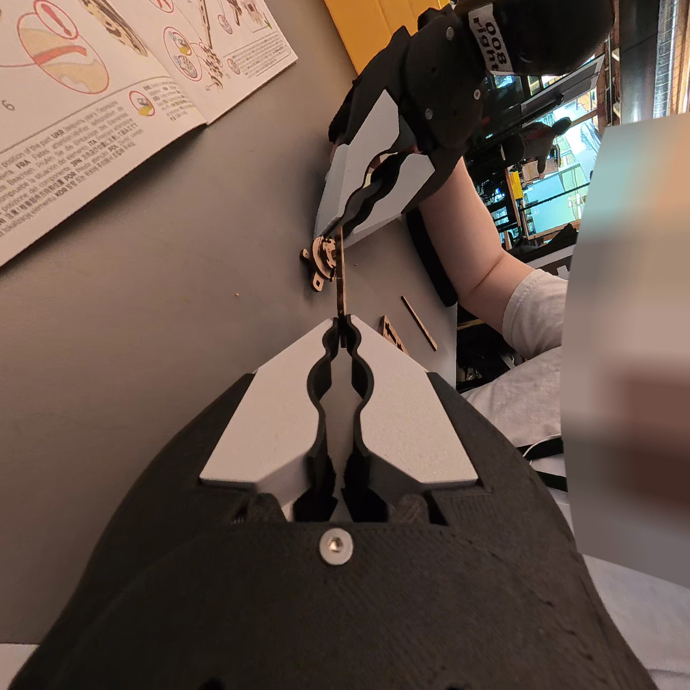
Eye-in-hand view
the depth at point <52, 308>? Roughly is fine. roughly 10 cm
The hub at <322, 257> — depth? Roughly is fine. roughly 20 cm
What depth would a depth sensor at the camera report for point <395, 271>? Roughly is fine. roughly 33 cm
